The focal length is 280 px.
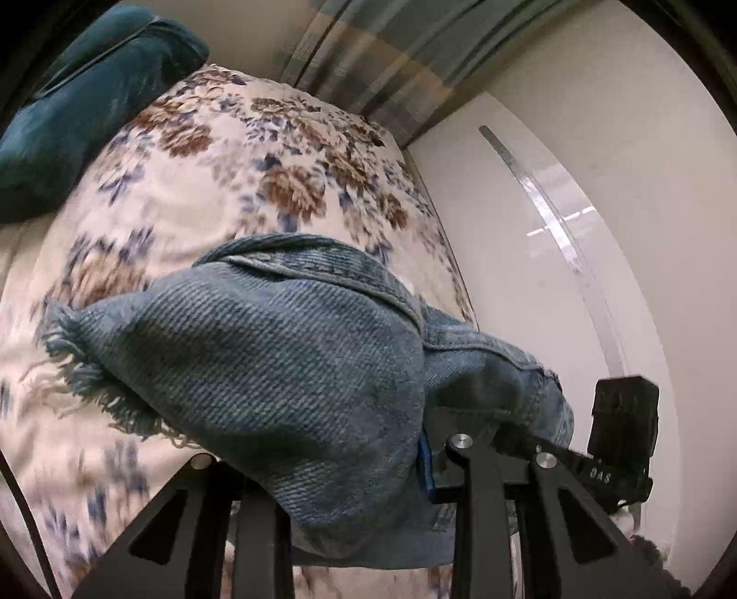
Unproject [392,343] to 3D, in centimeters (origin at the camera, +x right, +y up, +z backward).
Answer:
(0.8, -1.1, -10.0)

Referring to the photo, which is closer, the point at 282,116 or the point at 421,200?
the point at 282,116

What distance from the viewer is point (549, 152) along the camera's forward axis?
70.6 centimetres

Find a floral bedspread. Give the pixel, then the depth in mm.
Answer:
(207, 184), 456 mm

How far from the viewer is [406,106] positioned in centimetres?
104.4

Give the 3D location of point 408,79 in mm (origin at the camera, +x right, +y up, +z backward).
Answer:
(173, 1038, -940)

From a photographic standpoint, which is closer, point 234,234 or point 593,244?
point 234,234

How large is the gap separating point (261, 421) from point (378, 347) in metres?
0.04

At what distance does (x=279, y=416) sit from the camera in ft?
0.24

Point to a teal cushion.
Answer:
(83,101)

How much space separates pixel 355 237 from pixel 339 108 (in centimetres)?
88.3

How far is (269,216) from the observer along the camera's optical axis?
513 mm

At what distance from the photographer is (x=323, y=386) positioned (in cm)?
8.1

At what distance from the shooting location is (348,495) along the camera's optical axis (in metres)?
0.08

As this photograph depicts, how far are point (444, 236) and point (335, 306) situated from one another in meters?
0.92

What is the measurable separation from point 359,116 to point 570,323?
1152 millimetres

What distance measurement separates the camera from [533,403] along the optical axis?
7.70 inches

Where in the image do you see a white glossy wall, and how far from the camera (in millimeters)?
(554,190), 690 millimeters

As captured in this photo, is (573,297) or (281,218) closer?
(281,218)

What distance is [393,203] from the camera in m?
0.82
